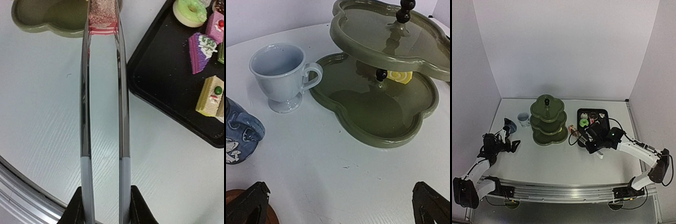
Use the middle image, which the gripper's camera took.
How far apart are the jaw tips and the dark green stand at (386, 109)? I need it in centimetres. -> 24.1 cm
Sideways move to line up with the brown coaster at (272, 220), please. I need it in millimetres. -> left by 90 mm
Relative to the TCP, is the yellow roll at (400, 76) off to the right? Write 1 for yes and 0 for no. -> 1
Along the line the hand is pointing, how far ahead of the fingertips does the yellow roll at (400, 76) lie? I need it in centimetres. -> 28.4 cm
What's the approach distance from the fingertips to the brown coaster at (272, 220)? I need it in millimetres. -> 36 mm
